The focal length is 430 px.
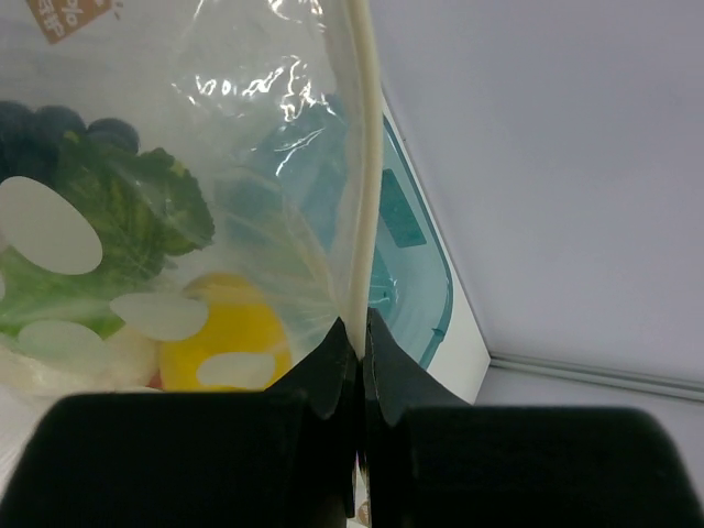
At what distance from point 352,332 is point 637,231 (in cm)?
65.0

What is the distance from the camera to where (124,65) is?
1.066 ft

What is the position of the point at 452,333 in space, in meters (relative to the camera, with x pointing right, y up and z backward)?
(0.181, -0.132, -0.820)

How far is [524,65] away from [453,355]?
51.4cm

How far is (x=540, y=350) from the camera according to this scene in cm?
91.0

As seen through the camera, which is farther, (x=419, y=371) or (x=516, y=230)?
(x=516, y=230)

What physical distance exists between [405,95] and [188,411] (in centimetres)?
68.4

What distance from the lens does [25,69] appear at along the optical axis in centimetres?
29.4

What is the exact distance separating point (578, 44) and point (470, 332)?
0.552m

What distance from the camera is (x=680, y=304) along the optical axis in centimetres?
66.6

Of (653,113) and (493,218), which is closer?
(653,113)

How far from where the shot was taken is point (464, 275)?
0.869 meters

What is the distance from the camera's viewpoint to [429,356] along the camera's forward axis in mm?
598

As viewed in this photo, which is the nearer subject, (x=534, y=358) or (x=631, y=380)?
(x=631, y=380)

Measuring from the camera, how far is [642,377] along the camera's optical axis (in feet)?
2.651

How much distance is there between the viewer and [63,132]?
0.286 meters

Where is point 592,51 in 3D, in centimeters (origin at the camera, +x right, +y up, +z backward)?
(27.3, 24.9, -49.4)

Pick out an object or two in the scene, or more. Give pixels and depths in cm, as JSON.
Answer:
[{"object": "green-leaved cauliflower", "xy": [138, 215], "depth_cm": 27.9}]
